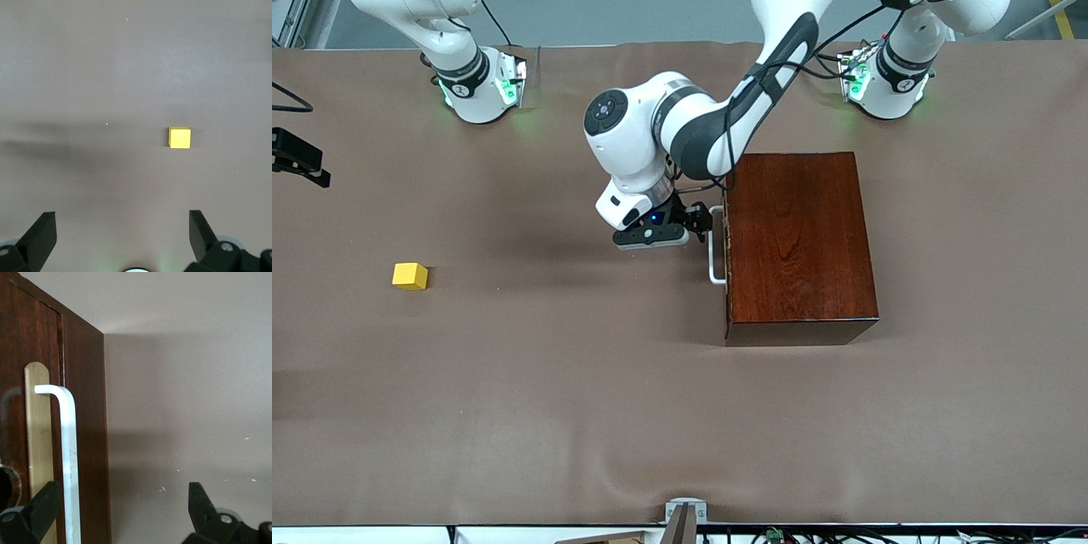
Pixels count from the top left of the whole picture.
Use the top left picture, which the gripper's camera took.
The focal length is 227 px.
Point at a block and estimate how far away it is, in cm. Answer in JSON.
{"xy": [180, 138], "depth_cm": 57.3}
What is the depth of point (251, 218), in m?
0.659
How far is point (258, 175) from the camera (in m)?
0.633
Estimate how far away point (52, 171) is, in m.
0.657
